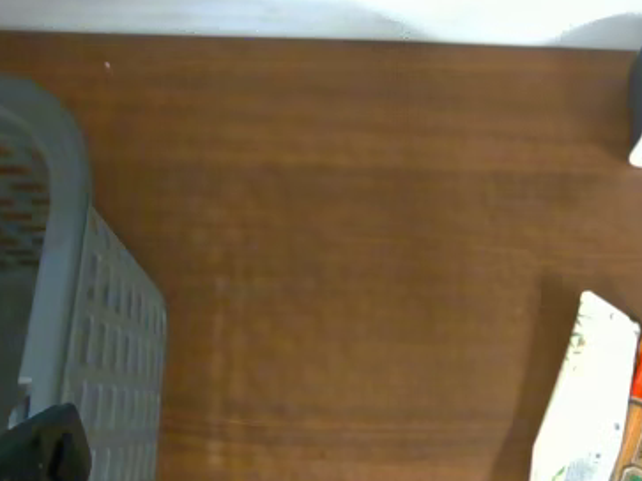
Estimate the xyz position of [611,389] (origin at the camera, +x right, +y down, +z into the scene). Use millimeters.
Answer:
(244, 126, 462)

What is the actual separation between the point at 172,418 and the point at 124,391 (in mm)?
125

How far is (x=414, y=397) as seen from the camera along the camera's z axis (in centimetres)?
51.3

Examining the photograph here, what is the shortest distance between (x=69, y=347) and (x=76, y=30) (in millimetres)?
515

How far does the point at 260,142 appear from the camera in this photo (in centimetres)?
60.5

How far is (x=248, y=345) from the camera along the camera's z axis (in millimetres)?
542

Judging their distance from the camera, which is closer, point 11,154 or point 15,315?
point 11,154

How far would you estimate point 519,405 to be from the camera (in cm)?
50.1

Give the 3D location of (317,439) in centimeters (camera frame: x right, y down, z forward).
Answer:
(-0.2, 17.5, 51.1)

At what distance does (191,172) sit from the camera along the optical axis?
1.972 ft

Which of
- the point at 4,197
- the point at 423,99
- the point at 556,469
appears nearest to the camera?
the point at 4,197

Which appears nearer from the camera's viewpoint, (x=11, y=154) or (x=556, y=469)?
(x=11, y=154)

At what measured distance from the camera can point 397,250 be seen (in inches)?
21.86

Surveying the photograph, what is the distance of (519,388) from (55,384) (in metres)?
0.390

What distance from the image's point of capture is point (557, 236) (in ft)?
1.784

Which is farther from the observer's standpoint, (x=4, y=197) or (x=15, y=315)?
(x=15, y=315)

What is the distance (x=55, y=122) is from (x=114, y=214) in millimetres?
309

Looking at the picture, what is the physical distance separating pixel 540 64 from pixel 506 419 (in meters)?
0.374

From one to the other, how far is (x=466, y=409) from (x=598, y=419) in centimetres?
11.1

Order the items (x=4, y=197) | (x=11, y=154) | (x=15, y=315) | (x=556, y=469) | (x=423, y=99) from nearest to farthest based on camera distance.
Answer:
(x=11, y=154) < (x=4, y=197) < (x=556, y=469) < (x=15, y=315) < (x=423, y=99)

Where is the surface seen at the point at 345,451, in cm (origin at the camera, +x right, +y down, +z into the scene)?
(2.3, 18.5, 50.5)

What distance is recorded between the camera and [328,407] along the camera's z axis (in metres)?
0.518

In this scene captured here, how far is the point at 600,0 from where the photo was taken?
53.3 cm
